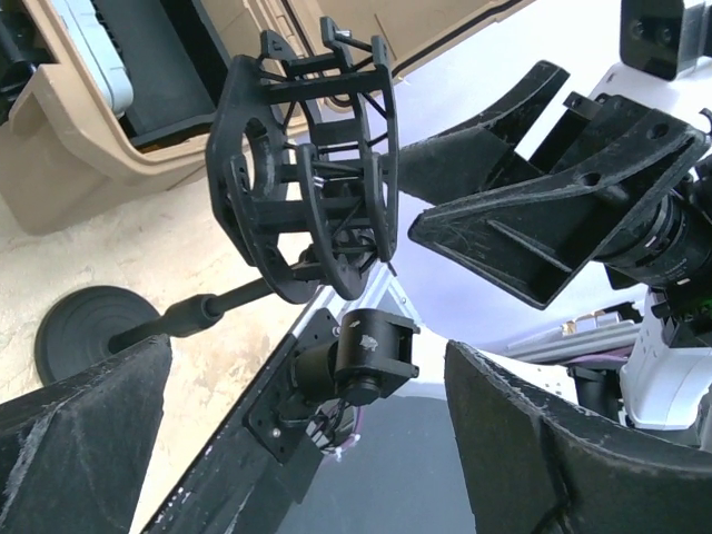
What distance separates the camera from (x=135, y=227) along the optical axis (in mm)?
448

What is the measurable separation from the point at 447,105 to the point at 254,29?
0.31 m

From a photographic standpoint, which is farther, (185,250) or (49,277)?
(185,250)

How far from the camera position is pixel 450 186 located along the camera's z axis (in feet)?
0.94

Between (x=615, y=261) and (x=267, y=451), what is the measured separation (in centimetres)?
36.5

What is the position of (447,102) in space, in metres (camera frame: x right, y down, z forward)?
(0.122, -0.220, 0.649)

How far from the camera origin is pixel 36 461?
0.251 feet

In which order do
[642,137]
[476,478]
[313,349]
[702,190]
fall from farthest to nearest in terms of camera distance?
[313,349]
[702,190]
[642,137]
[476,478]

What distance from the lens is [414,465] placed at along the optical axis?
2.245 ft

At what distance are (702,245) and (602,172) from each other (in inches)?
4.94

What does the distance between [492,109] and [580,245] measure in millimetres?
106

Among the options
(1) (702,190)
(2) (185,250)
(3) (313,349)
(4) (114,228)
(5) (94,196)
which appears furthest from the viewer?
(3) (313,349)

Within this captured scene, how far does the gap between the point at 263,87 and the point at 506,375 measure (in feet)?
0.47

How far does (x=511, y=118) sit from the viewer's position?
283mm

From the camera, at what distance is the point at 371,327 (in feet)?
1.53

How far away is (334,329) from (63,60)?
0.44 m

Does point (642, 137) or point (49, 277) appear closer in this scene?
point (642, 137)

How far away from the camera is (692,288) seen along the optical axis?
0.31m

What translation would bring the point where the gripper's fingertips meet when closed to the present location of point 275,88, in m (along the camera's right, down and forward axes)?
(-0.018, -0.097, 0.044)

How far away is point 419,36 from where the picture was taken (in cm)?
41.5

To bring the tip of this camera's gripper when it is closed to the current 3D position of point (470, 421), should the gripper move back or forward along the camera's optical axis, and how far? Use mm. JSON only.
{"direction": "back", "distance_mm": 28}

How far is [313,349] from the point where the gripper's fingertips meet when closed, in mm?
391

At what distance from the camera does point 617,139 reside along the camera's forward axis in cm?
21.4

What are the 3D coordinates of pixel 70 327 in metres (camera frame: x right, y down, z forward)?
(-0.223, 0.047, 0.359)

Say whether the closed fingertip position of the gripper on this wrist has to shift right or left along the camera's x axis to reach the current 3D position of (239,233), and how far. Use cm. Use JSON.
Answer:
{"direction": "left", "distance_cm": 2.7}

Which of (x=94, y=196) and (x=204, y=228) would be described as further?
(x=204, y=228)

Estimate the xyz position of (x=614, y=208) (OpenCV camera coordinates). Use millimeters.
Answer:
(113, -26, 214)
